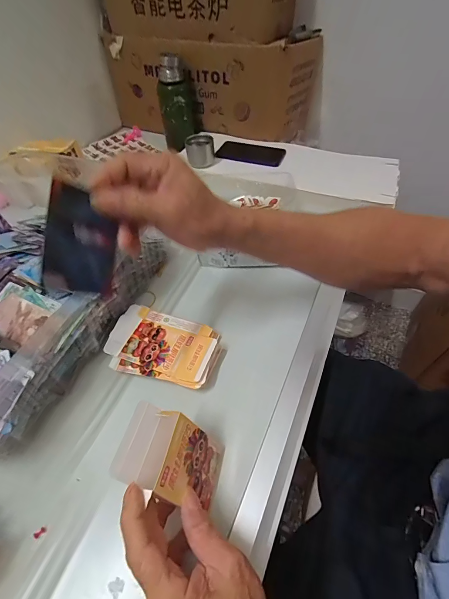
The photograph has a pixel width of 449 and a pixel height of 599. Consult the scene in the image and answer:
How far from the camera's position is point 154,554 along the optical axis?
22.4 cm

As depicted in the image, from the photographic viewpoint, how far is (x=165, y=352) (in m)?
0.403

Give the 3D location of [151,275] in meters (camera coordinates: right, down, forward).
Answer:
(-0.123, -0.040, 0.520)

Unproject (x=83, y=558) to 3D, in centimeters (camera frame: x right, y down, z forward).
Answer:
(-13.4, 24.7, 29.9)

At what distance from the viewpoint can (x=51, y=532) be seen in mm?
312

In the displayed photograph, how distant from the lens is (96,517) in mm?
321

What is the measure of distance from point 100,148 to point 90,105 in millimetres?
151

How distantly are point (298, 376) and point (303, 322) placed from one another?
3.38 inches

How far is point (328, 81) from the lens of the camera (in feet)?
2.772

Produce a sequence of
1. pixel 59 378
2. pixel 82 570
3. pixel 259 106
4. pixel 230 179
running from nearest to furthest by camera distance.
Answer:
pixel 82 570 → pixel 59 378 → pixel 230 179 → pixel 259 106

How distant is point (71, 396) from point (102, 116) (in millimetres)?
874

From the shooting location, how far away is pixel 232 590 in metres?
0.228

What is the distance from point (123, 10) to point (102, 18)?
7.0 centimetres

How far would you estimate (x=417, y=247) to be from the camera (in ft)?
1.049

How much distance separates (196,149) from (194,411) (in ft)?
1.828

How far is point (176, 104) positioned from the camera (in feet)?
2.453

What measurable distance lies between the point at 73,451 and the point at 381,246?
41.3 cm

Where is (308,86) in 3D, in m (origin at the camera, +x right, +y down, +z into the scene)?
(0.256, -0.642, 0.914)

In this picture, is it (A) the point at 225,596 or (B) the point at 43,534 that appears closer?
(A) the point at 225,596

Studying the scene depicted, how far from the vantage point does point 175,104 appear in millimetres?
747

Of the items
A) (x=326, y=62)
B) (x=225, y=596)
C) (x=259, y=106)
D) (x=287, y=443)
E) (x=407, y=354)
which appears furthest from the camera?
(x=407, y=354)

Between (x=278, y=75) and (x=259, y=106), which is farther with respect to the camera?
(x=259, y=106)

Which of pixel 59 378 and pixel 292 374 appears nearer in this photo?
pixel 59 378
